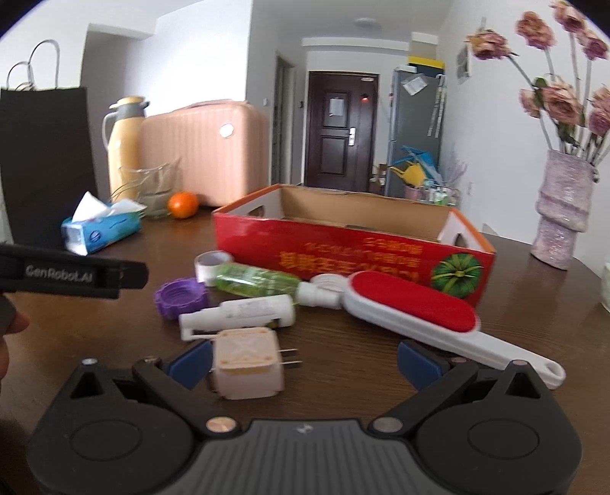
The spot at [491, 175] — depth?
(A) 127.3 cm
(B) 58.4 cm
A
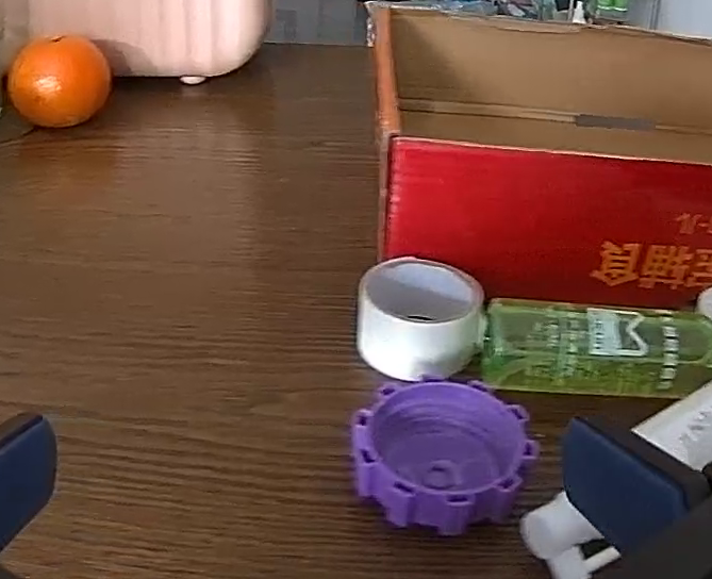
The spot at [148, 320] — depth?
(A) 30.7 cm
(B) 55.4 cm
A
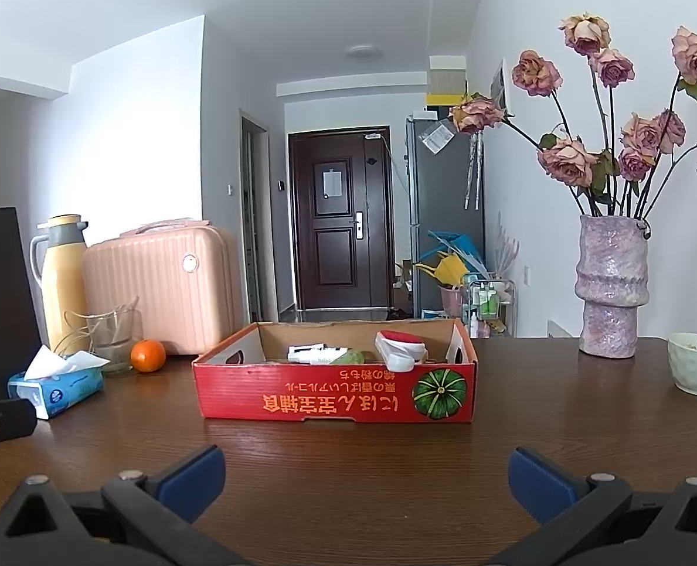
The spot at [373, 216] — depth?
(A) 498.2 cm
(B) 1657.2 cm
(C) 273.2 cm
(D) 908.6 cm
A
